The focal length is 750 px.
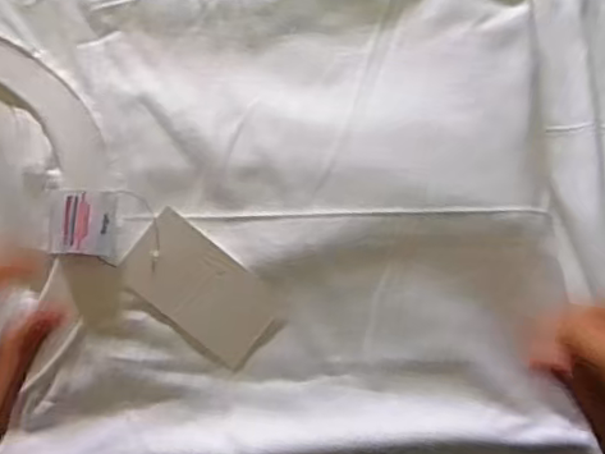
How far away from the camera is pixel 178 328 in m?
0.385

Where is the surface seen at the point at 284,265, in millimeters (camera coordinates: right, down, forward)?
(-9, 20, 391)

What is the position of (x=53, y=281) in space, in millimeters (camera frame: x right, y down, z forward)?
(-129, 28, 381)

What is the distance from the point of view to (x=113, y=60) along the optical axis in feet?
1.355

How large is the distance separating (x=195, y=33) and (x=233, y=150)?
0.073 meters

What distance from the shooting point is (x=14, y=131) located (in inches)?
15.39

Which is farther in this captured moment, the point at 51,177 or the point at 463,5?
the point at 463,5

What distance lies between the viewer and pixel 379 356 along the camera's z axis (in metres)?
0.393

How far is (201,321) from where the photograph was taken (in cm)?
38.7

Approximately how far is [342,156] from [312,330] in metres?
0.093

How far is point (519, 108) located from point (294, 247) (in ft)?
0.465

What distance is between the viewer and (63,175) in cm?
38.7

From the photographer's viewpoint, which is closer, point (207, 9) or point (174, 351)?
point (174, 351)

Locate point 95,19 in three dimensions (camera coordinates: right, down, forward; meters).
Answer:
(-0.115, -0.114, 0.419)

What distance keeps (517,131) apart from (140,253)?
0.682ft

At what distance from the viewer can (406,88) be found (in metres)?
0.411

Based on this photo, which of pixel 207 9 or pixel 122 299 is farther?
pixel 207 9

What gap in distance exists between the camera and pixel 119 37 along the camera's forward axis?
0.419m

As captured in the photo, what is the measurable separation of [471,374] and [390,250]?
78mm

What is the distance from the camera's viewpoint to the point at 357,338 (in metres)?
0.393

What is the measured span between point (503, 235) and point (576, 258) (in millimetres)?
61
